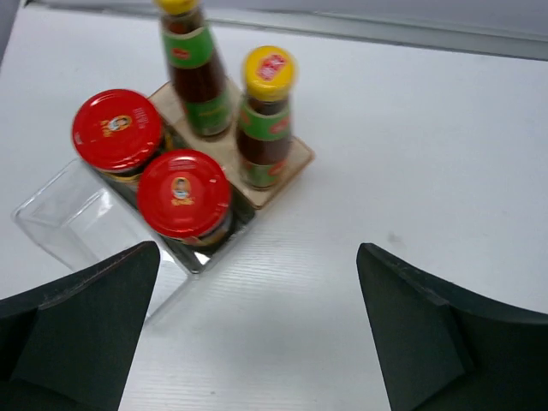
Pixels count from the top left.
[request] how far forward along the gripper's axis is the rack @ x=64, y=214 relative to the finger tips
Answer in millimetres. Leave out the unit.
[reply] 139
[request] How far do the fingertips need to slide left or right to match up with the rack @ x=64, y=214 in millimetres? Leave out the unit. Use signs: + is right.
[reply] -215
